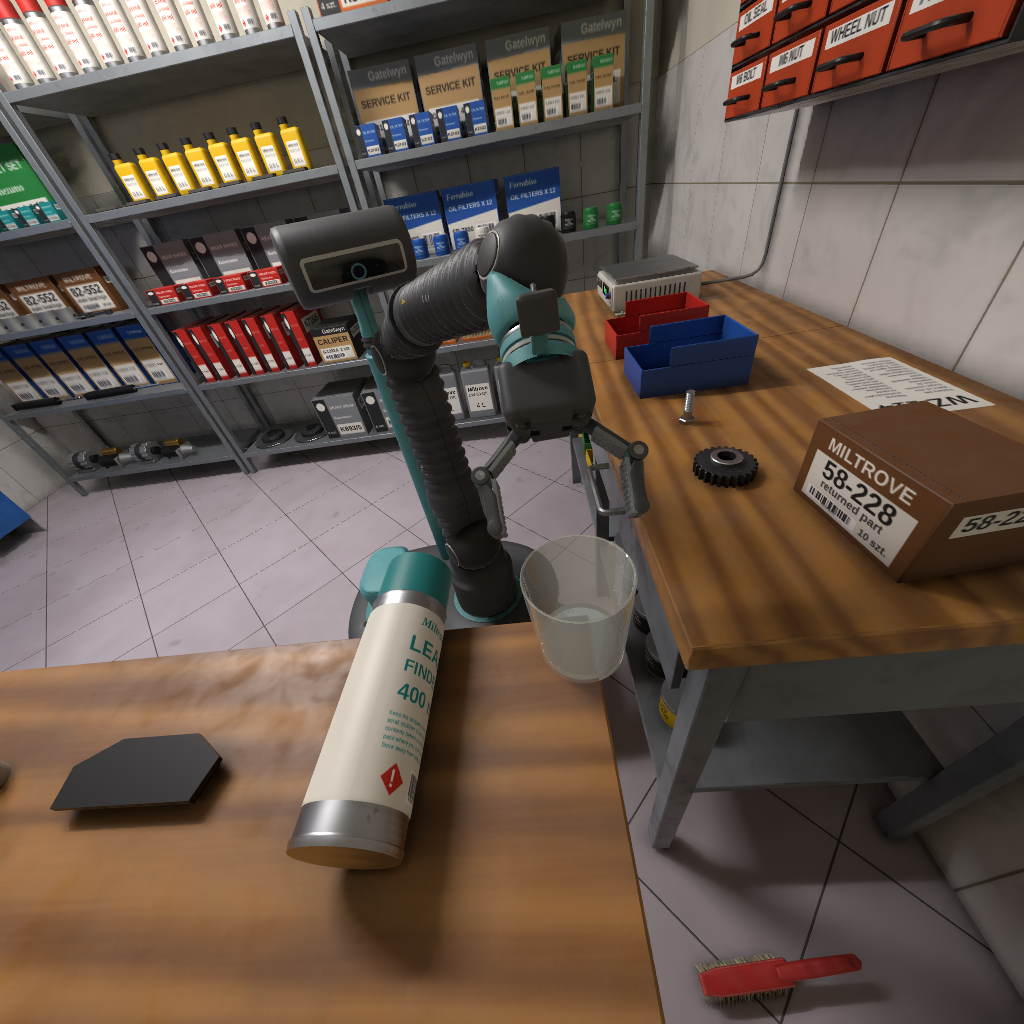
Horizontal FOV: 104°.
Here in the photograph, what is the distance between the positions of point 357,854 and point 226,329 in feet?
8.67

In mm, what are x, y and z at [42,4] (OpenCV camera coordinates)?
(-1929, -2085, 1637)

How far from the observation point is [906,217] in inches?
28.83

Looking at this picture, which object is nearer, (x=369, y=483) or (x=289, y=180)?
(x=289, y=180)

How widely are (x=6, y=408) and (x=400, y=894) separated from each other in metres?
4.20

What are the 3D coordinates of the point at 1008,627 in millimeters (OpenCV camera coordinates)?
(436, 101, 350)

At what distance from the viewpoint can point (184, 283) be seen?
1991mm

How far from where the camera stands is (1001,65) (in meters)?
0.57

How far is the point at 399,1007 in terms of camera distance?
0.20m

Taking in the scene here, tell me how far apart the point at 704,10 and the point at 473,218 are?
1035 mm

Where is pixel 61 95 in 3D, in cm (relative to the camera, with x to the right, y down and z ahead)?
(-175.4, -162.1, 155.1)

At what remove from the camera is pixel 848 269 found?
874mm

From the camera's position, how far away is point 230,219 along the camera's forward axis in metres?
2.09

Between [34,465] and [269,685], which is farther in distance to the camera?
[34,465]

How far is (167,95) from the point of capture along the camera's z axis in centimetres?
175.6

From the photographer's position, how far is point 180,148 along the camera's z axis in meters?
1.92

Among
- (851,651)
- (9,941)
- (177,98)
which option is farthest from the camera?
(177,98)

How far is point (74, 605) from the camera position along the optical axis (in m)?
1.87

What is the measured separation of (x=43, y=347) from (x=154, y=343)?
2.450ft

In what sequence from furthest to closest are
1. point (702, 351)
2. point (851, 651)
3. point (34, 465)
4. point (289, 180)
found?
1. point (34, 465)
2. point (289, 180)
3. point (702, 351)
4. point (851, 651)

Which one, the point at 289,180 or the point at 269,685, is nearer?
the point at 269,685

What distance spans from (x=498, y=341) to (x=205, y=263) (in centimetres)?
251.8

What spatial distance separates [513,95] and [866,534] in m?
2.15
